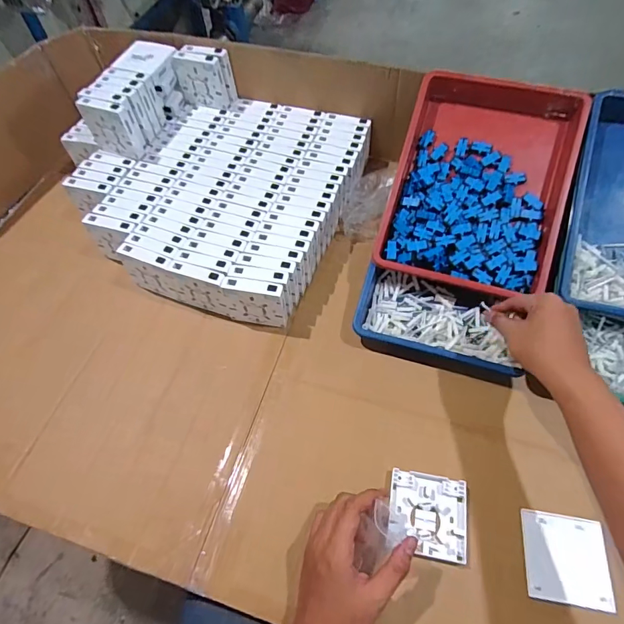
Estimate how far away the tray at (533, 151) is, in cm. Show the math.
Opposite edges: (506, 80), (456, 286)
Actual span ≈ 31.2 cm
Apparent span = √((506 − 456)² + (286 − 80)²) = 212 px
Focal length ≈ 420 px
Depth = focal length × actual span ÷ apparent span = 420 × 31.2 ÷ 212 = 61.8 cm
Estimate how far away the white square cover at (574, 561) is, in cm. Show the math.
Opposite edges: (568, 515), (568, 606)
Actual span ≈ 9.9 cm
Apparent span = 606 − 515 = 91 px
Depth = focal length × actual span ÷ apparent span = 420 × 9.9 ÷ 91 = 45.7 cm
